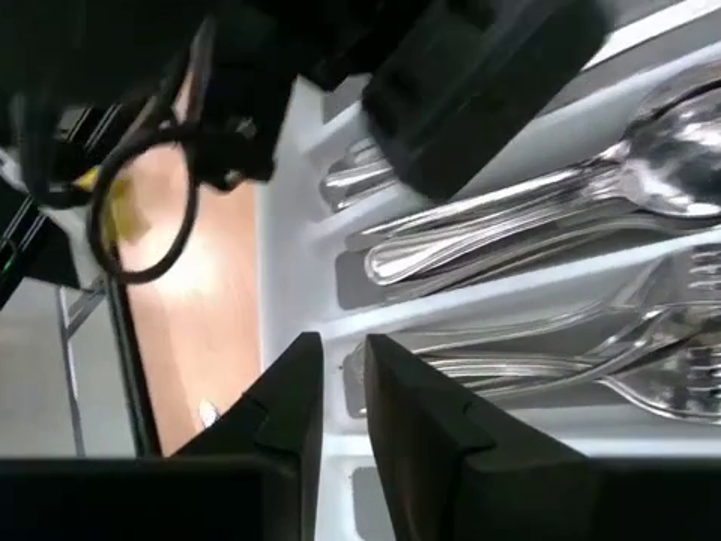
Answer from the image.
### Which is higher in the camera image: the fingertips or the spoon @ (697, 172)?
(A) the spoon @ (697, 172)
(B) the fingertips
A

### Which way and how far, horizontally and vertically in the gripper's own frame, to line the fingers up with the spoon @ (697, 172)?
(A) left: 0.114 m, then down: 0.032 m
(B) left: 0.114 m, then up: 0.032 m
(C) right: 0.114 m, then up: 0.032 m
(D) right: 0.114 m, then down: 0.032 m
C

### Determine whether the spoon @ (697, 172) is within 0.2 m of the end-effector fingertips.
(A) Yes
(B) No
A

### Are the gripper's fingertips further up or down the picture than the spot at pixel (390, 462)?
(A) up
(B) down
A

